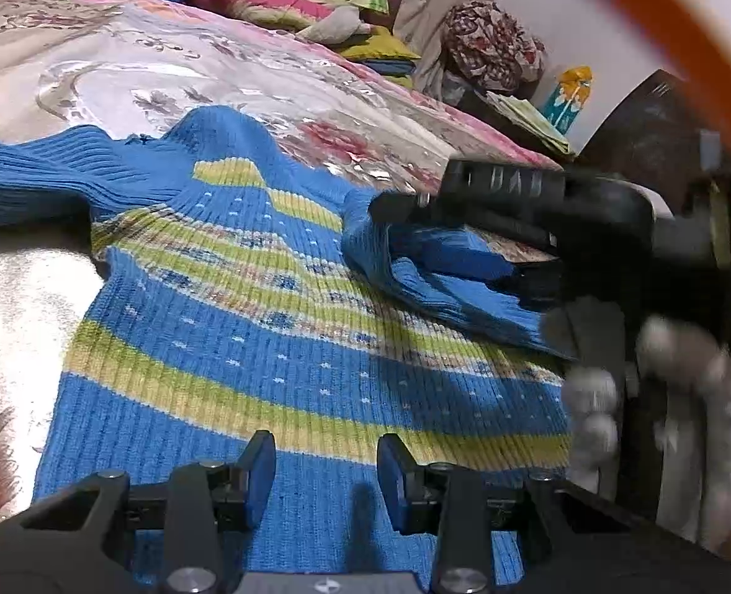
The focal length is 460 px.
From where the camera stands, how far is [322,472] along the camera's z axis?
16.5 centimetres

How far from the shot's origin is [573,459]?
17.9cm

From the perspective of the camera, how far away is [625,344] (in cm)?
16.7

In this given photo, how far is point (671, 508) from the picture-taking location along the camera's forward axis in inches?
5.43

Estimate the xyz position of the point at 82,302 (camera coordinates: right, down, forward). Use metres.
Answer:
(-0.112, 0.000, 0.161)

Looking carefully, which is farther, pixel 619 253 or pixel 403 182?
pixel 403 182

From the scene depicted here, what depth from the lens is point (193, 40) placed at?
1.902 feet

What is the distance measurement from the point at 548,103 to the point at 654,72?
59.4cm

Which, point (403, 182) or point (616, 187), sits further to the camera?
point (403, 182)

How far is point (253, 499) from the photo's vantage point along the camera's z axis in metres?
0.099

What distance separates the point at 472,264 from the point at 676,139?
1.483 meters

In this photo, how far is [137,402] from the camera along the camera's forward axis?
0.478ft

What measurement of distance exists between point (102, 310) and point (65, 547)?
0.379 feet

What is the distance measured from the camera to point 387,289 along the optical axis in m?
0.262

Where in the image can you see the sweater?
[273, 326]

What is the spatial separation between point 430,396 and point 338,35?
1.657 meters

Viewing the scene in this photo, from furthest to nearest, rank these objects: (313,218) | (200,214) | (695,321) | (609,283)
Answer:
(313,218) > (200,214) > (609,283) > (695,321)

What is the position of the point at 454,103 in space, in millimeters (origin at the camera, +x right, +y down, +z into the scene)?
(423, -902, 2005)
